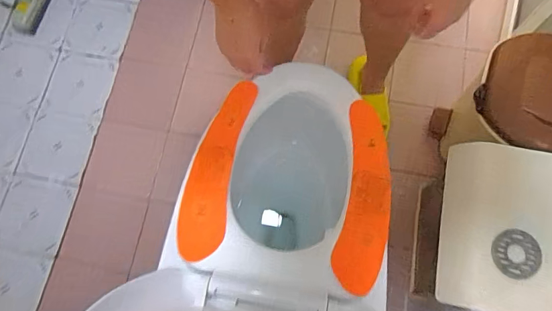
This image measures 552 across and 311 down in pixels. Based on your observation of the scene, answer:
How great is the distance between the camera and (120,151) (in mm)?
1190

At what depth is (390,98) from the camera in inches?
45.65

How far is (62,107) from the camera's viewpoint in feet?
3.84

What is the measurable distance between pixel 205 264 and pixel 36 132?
808 mm

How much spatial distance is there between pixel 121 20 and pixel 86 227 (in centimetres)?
64.1

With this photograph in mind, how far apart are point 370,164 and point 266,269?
25.4 centimetres

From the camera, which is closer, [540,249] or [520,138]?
[540,249]

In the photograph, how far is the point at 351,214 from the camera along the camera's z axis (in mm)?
663

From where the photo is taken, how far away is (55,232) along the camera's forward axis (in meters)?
1.09

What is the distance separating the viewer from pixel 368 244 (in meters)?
0.64

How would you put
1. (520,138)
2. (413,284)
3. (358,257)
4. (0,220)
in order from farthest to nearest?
(0,220) → (413,284) → (520,138) → (358,257)

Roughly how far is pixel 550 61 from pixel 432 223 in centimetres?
45.4

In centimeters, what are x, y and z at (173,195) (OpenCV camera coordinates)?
(-30.1, 11.7, 116.3)

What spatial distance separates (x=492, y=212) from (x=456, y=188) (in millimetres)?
71

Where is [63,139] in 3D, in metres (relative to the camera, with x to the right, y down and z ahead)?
(-0.617, -0.048, 1.145)

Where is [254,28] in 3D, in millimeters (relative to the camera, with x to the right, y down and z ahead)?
(-31, -180, 559)

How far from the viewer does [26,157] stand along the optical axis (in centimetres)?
114.4

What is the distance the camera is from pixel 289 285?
0.65m

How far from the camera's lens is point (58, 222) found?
108.9 cm

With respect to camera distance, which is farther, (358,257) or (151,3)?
(151,3)

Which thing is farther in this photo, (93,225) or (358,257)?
(93,225)

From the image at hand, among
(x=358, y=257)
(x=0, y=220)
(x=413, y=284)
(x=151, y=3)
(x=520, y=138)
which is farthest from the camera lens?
(x=151, y=3)

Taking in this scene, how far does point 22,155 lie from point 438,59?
4.078 ft
